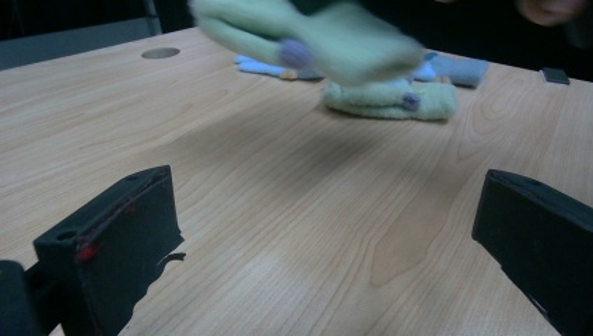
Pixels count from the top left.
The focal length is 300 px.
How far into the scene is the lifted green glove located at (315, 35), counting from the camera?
Around 5.7 inches
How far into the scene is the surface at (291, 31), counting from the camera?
Around 5.7 inches
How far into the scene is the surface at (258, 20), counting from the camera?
Around 5.7 inches
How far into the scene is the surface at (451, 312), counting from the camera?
Around 5.1 inches
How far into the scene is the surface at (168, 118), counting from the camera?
Around 10.5 inches
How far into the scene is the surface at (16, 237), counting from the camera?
Around 6.3 inches
